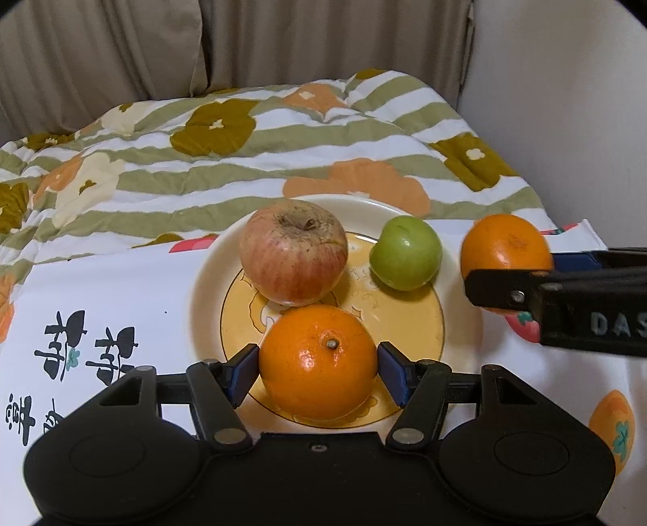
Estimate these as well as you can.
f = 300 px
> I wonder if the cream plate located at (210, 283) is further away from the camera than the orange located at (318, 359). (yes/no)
Yes.
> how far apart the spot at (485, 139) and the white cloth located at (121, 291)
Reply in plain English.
The real-world distance between the spot at (485, 139) and the white cloth located at (121, 291) is approximately 126.2 cm.
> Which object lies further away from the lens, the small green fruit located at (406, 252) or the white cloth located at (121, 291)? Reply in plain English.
Ranking the small green fruit located at (406, 252) and the white cloth located at (121, 291) by depth, the farther comes out as the white cloth.
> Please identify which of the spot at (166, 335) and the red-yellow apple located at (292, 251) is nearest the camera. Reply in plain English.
Weighing the spot at (166, 335) against the red-yellow apple located at (292, 251) for camera distance, the nearer is the red-yellow apple located at (292, 251).
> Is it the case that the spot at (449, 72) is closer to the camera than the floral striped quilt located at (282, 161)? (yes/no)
No.
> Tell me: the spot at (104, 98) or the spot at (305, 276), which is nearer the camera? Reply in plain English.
Comparing how far the spot at (104, 98) and the spot at (305, 276) are from the camera, the nearer is the spot at (305, 276).
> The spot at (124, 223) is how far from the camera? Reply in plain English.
In camera coordinates, the spot at (124, 223) has a depth of 55.5 cm.
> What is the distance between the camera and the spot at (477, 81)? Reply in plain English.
The distance from the camera to the spot at (477, 81) comes out to 89.0 cm.
